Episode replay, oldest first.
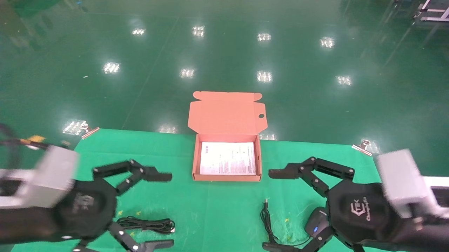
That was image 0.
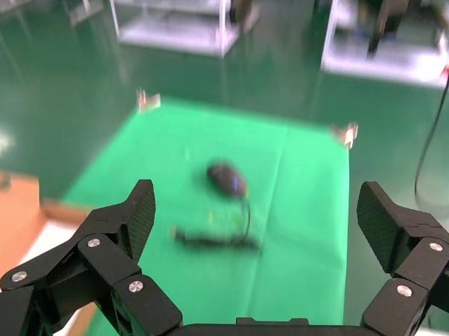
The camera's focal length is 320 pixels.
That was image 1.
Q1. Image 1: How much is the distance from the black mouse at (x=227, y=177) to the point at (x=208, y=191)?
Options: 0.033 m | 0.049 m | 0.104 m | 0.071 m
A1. 0.049 m

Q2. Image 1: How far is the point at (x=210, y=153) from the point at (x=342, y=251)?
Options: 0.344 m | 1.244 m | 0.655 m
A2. 0.344 m

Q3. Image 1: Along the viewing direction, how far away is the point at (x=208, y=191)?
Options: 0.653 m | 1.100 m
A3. 0.653 m

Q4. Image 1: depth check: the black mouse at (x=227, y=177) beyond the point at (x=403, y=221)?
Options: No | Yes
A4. Yes

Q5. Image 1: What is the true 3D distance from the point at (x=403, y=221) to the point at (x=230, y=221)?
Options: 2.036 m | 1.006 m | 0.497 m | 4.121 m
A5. 0.497 m

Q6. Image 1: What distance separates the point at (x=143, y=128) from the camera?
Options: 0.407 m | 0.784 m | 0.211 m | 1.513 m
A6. 0.784 m

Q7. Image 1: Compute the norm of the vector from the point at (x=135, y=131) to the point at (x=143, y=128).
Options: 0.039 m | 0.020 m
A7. 0.020 m

